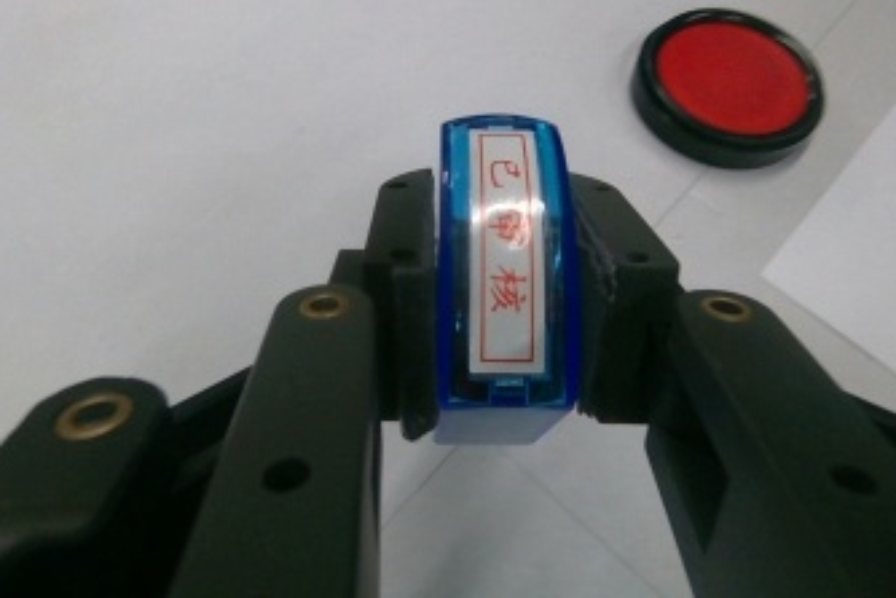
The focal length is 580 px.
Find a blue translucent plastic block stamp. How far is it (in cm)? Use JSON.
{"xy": [505, 229], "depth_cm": 9.7}
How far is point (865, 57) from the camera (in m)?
0.237
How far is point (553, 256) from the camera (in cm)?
9.6
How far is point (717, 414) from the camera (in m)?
0.066
